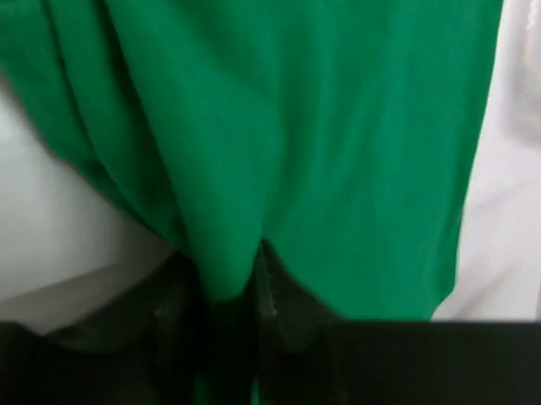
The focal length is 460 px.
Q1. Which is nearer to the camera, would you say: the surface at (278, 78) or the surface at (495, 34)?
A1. The surface at (278, 78)

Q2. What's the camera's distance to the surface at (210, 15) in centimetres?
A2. ~11.9 cm

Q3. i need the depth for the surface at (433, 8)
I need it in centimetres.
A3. ~21.8 cm

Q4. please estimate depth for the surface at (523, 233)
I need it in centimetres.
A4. ~48.9 cm

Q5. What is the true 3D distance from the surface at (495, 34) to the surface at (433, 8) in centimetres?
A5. ~7.3 cm

